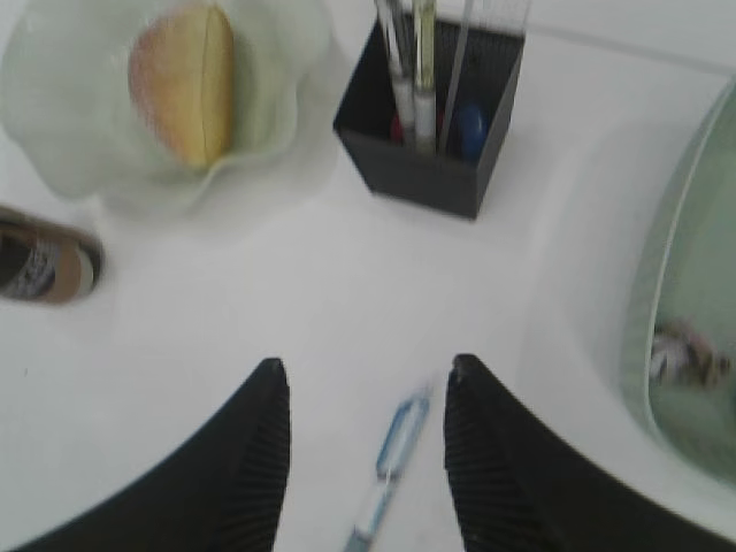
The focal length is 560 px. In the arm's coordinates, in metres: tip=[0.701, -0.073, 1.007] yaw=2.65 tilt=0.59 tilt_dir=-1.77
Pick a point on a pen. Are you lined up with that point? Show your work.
Pen: pixel (392, 461)
Where the gripper would land: (428, 344)
Offset right in the image ≈ -0.022 m
Offset up in the image ≈ -0.065 m
Image right, in the arm's axes = (cos(yaw), sin(yaw)) = (cos(2.65), sin(2.65)) = (-0.882, 0.472)
Image up, in the arm's axes = (-sin(yaw), cos(yaw)) = (-0.472, -0.882)
Move = offset right × image right + offset up × image up = -0.022 × (-0.882, 0.472) + (-0.065) × (-0.472, -0.882) = (0.050, 0.047) m
New position = tip + move = (0.701, -0.073) + (0.050, 0.047) = (0.751, -0.026) m
Length of the move = √(0.050² + 0.047²) = 0.069 m
Lined up (within 0.02 m)? 0.069 ≥ 0.02, so no
